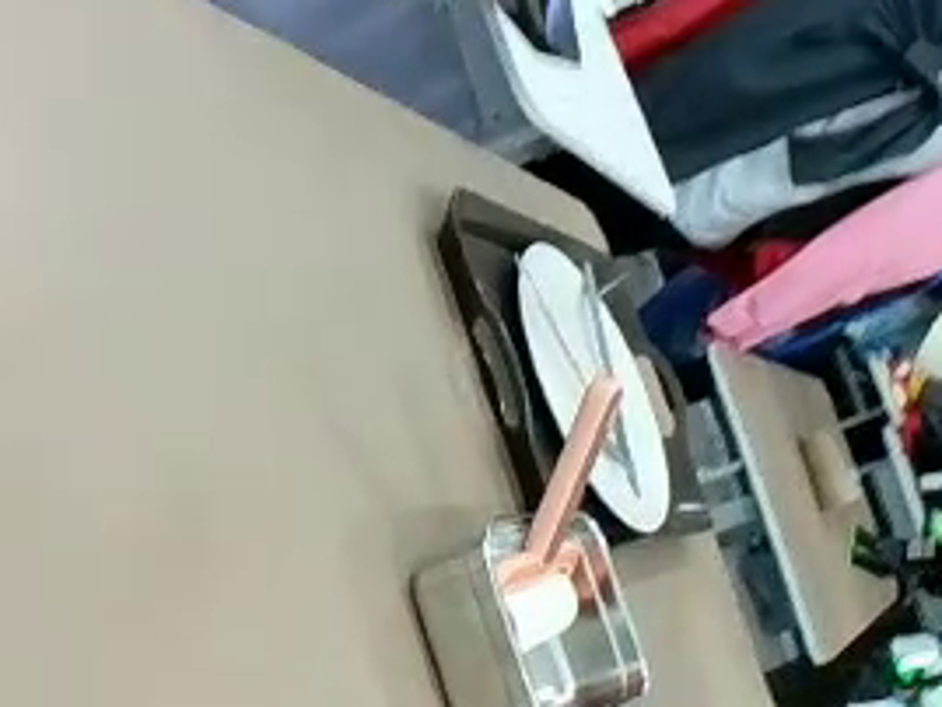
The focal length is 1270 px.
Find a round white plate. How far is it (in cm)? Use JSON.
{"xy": [635, 502], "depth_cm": 103.6}
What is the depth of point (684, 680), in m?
1.032
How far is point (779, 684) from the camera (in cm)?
216.6
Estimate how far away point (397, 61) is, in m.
3.428
